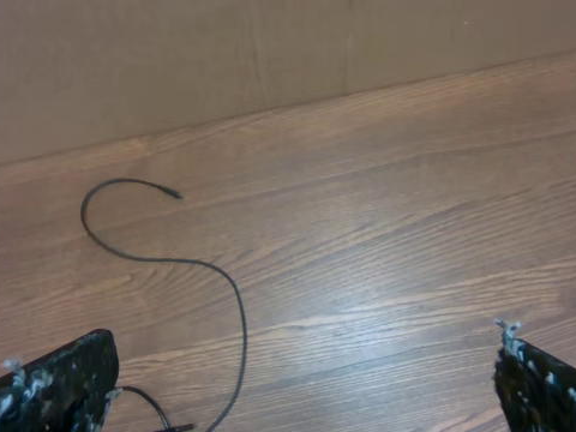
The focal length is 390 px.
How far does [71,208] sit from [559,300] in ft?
2.501

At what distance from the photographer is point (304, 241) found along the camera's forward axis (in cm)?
59.6

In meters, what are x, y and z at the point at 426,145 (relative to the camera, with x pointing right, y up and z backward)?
(0.236, 0.119, -0.649)

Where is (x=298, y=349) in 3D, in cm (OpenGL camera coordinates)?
(1.5, -18.2, -53.0)

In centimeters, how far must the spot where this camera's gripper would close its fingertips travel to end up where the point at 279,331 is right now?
46.6

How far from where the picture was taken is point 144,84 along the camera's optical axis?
616 mm

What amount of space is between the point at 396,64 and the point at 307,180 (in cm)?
26.0

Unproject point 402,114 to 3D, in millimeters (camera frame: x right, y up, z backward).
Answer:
(204, 180, -680)

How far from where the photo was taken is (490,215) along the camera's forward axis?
1.916 ft

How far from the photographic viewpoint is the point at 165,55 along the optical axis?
577mm

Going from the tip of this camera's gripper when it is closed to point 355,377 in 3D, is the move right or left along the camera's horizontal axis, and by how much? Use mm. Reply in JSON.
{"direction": "right", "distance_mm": 85}

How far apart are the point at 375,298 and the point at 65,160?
576 mm

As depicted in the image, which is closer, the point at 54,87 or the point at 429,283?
the point at 429,283

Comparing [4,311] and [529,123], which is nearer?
[4,311]

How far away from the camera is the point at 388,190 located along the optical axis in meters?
0.620

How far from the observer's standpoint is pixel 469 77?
0.702 meters

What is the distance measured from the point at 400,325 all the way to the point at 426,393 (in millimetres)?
90

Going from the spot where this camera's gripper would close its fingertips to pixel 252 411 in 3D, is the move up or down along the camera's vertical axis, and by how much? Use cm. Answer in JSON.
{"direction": "down", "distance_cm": 21.8}

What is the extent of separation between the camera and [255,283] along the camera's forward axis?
22.65 inches

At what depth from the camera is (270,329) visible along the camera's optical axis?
546 mm

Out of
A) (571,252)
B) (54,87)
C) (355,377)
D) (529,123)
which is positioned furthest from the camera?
(529,123)

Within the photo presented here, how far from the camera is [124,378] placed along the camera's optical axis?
537 millimetres

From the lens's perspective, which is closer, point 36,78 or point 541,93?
point 36,78

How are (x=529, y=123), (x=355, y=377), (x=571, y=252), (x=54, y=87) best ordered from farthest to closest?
(x=529, y=123) → (x=54, y=87) → (x=571, y=252) → (x=355, y=377)

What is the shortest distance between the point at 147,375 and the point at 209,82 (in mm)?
445

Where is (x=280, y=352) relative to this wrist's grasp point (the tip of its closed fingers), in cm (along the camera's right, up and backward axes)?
(-1.5, -15.1, -43.6)

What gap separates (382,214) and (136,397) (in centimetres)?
43.1
